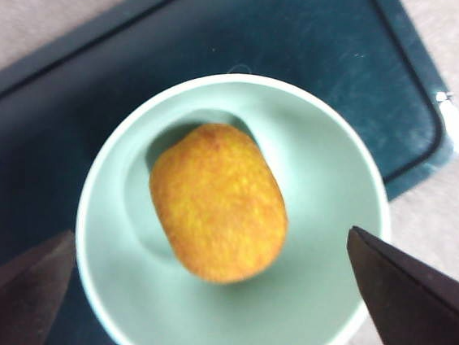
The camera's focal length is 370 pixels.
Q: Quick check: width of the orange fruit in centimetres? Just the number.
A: 5.4
